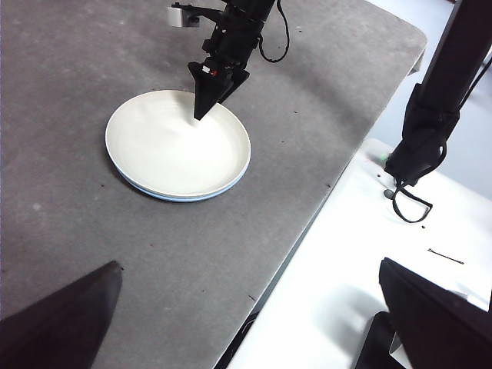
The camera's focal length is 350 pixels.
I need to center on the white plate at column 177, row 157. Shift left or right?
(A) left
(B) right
(A) left
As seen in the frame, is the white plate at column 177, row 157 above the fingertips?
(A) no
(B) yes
(B) yes
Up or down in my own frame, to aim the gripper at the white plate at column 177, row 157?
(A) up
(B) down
(B) down
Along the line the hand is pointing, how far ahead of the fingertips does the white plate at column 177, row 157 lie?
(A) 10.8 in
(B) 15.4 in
(B) 15.4 in
